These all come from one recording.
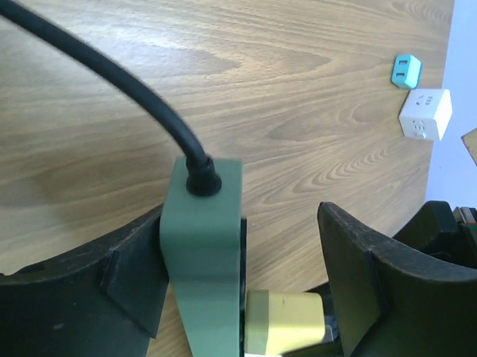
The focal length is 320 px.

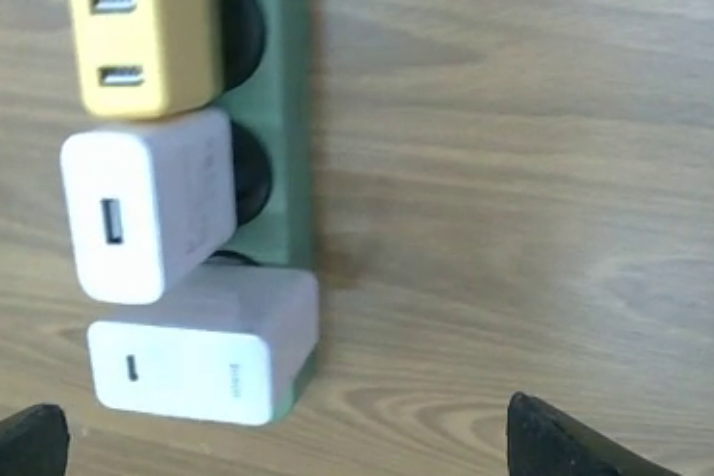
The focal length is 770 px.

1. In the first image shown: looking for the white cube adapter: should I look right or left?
right
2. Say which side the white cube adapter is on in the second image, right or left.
left
